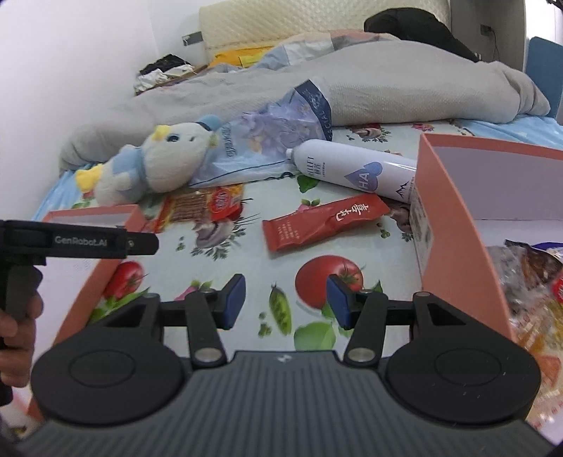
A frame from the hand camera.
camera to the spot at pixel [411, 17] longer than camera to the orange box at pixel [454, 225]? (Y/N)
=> Y
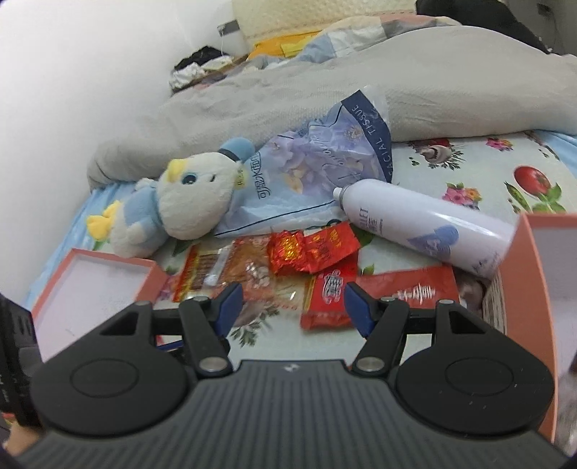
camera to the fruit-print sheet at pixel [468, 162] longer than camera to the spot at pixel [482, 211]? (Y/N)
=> Y
